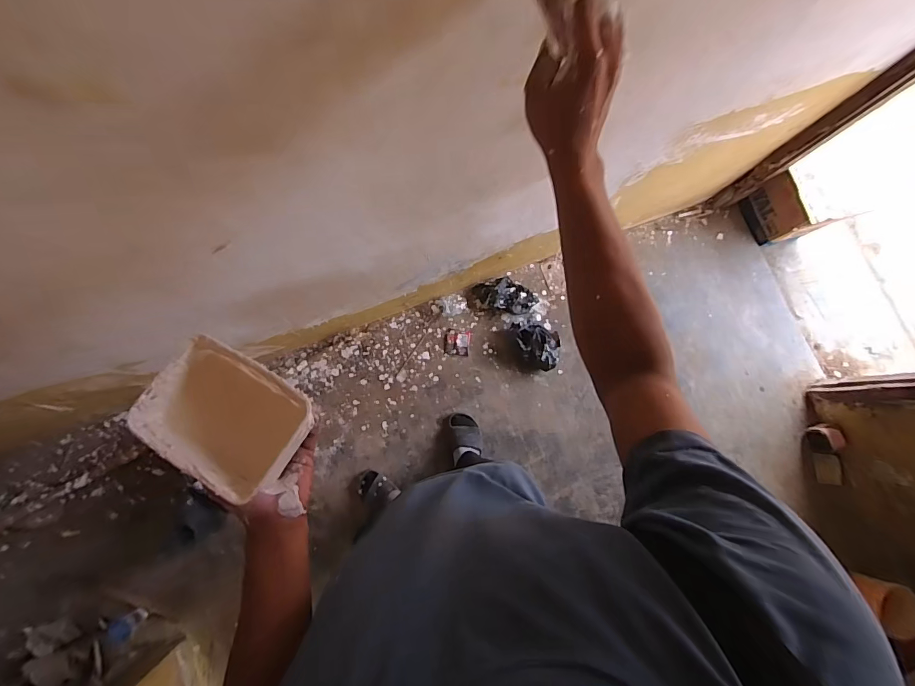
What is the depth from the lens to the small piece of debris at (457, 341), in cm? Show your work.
Opposite edges: (457, 330), (457, 356)
Physical span across the line of sight: about 9.6 cm
Apparent span = 356 - 330 = 26 px
Focal length: about 420 px
Distance = focal length * physical span / apparent span = 420 * 9.6 / 26 = 155.1 cm
